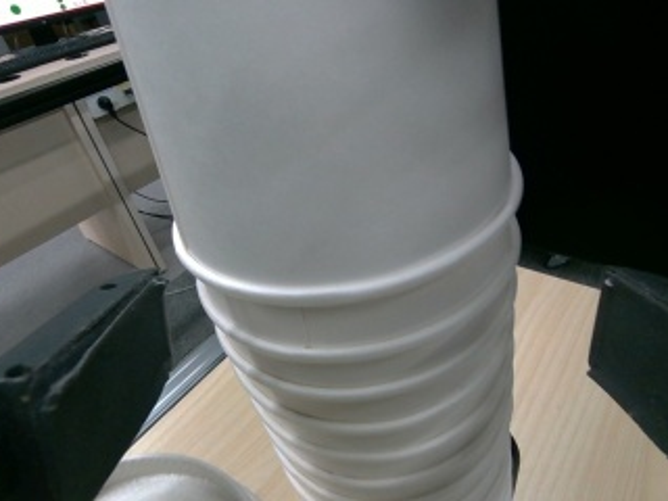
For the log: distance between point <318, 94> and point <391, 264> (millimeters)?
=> Somewhere around 35 mm.
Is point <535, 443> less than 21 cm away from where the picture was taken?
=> No
